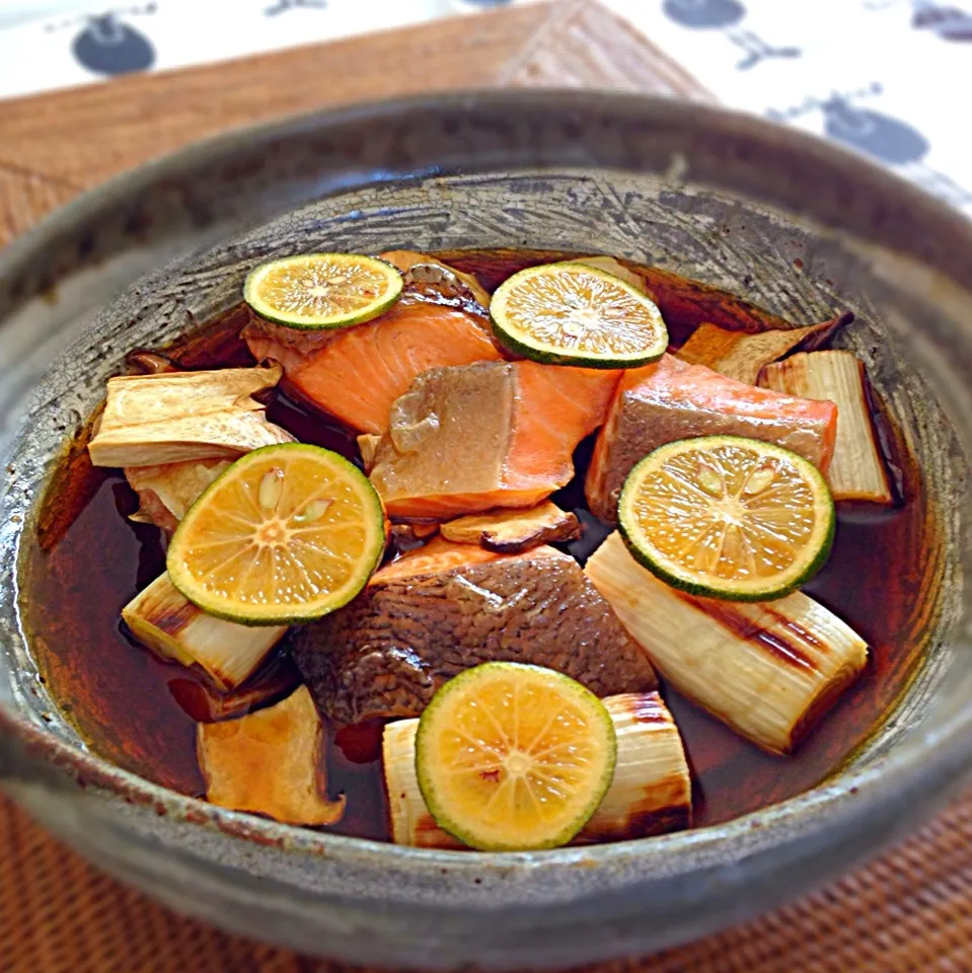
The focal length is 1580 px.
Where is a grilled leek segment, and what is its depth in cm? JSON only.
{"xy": [616, 814], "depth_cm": 29.7}
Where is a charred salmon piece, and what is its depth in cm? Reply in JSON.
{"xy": [463, 629], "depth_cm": 31.6}
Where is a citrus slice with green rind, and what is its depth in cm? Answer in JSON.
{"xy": [280, 536], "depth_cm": 32.2}
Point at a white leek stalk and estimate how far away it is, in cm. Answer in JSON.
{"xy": [736, 650], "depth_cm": 31.3}
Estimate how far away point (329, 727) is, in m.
0.322
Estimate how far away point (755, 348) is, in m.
0.370
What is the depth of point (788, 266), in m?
0.371
